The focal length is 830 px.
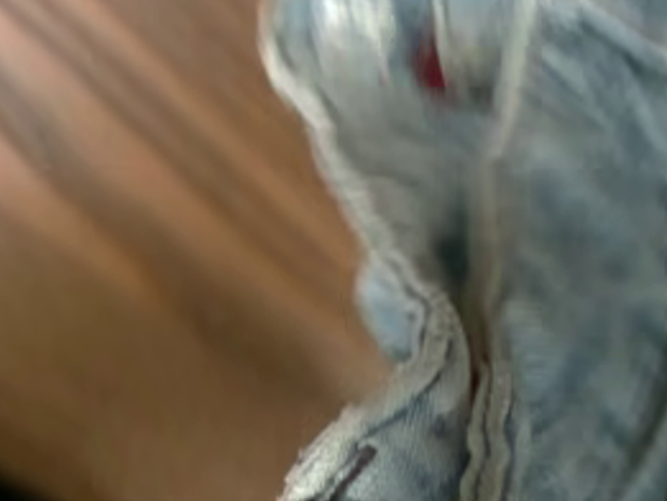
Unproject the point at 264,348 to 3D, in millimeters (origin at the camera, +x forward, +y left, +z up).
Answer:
(255, 20, -30)

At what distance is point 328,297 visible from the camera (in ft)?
0.812

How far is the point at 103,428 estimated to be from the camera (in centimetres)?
26.7

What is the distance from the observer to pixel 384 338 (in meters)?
0.251

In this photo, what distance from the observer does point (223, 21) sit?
215mm

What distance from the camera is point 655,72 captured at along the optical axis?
0.211m

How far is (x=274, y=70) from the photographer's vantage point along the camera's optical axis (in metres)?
0.217

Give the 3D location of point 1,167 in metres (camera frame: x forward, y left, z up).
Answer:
(0.232, 0.087, 0.022)

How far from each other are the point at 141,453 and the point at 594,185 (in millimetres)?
164

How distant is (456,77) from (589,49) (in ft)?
0.114

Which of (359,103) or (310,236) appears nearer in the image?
(359,103)

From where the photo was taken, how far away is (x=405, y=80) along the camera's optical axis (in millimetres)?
212

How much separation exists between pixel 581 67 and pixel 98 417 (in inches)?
6.99

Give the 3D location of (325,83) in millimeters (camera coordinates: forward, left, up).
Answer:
(213, 1, 42)

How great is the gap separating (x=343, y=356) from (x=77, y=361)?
8.0 cm

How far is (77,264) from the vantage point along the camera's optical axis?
24.3 cm

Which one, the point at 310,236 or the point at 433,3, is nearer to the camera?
the point at 433,3

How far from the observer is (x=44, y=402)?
0.263m

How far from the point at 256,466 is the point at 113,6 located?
146mm

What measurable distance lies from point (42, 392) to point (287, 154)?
0.108 metres
